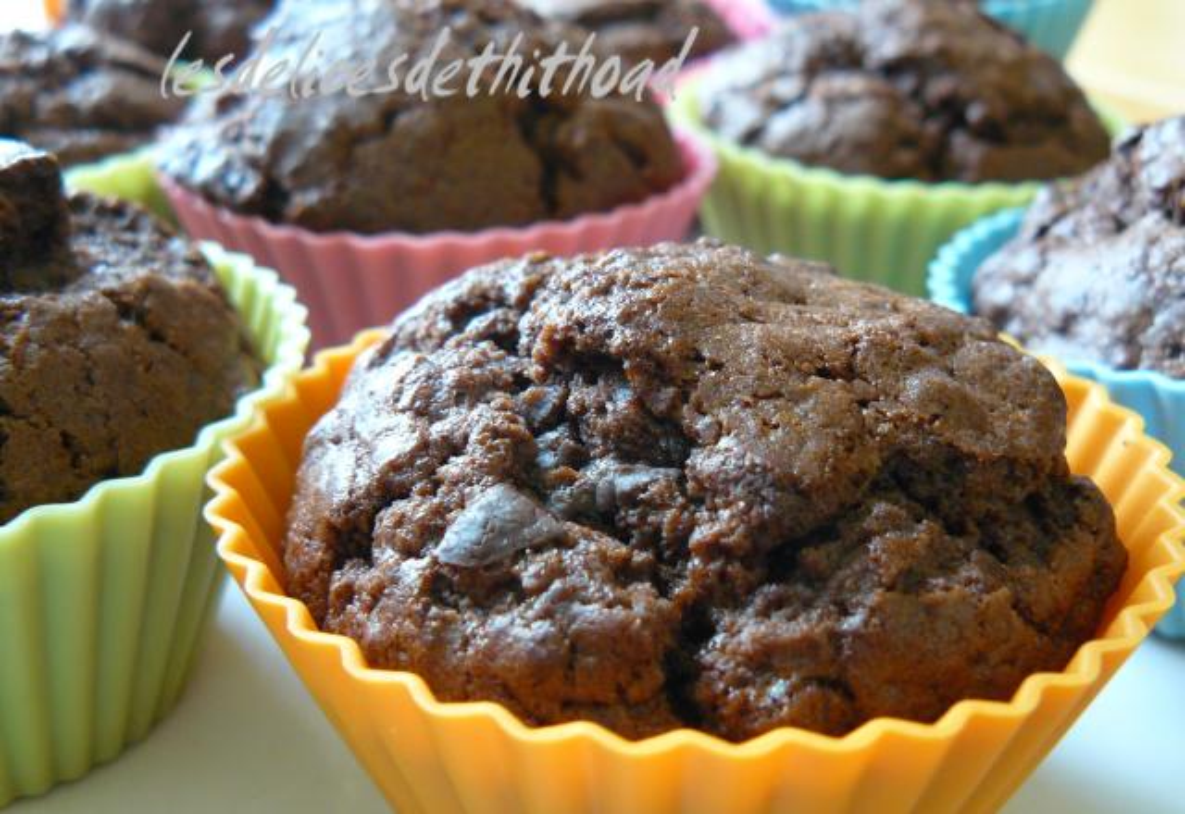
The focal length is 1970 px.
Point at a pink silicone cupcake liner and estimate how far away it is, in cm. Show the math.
Pixel: (439, 256)
Edge pixels: (195, 234), (695, 211)
Span in pixels = sqrt((695 - 195)^2 + (234 - 211)^2) = 501 px
Actual span ≈ 6.1 cm
Distance = focal length * actual span / span in pixels = 1970 * 6.1 / 501 = 24.0 cm
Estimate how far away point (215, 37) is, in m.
0.304
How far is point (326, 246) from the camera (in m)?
0.235
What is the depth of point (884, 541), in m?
0.165
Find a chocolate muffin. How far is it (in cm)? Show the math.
Pixel: (698, 502)
Edge pixels: (299, 472), (1113, 524)
Span in pixels = sqrt((1113 - 299)^2 + (524 - 472)^2) = 816 px
Actual span ≈ 7.0 cm
Distance = focal length * actual span / span in pixels = 1970 * 7.0 / 816 = 16.9 cm
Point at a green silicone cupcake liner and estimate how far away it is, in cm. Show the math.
Pixel: (839, 208)
Edge pixels: (713, 189), (1028, 200)
Span in pixels = sqrt((1028 - 713)^2 + (200 - 189)^2) = 315 px
Actual span ≈ 4.3 cm
Distance = focal length * actual span / span in pixels = 1970 * 4.3 / 315 = 26.9 cm
